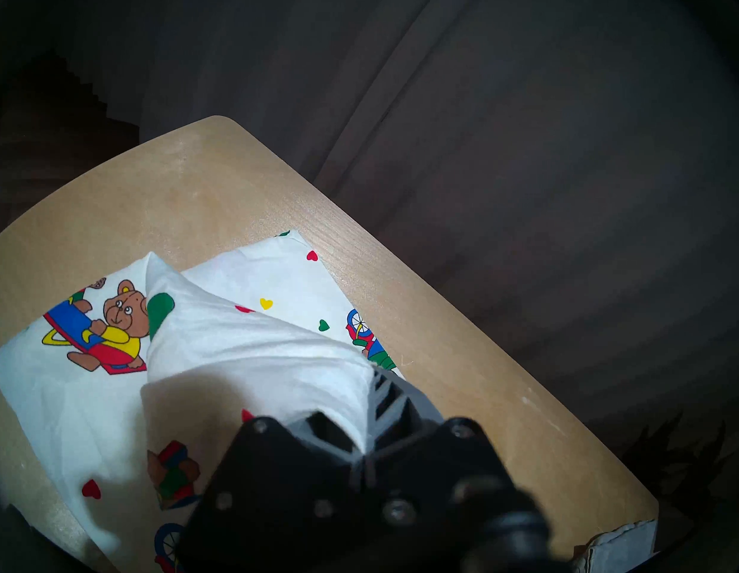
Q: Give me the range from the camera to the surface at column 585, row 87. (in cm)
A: approx. 48.9 cm
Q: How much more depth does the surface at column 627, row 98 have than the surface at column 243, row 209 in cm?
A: approx. 21.2 cm
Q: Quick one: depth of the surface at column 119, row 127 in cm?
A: approx. 101.2 cm
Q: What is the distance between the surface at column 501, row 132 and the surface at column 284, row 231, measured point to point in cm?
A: approx. 60.5 cm
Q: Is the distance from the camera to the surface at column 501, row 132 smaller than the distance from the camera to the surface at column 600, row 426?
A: yep
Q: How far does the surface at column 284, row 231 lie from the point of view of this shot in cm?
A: approx. 26.2 cm
